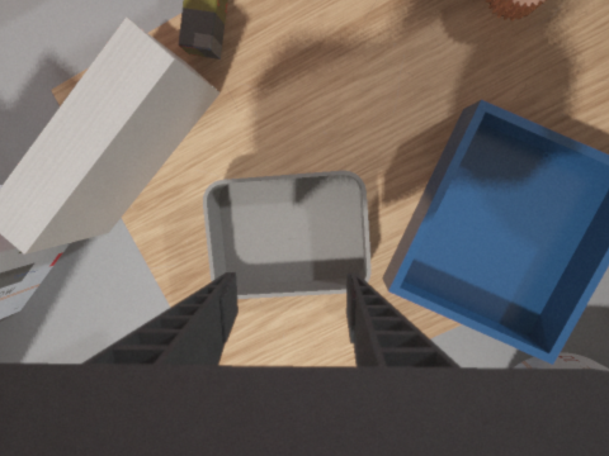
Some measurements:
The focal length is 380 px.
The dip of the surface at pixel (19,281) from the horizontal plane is 90°.
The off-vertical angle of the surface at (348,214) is 90°.
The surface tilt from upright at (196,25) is 90°.
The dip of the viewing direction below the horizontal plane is 81°.
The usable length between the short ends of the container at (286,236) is 79 mm.
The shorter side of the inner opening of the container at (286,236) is 58 mm.
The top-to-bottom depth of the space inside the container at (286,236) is 21 mm.
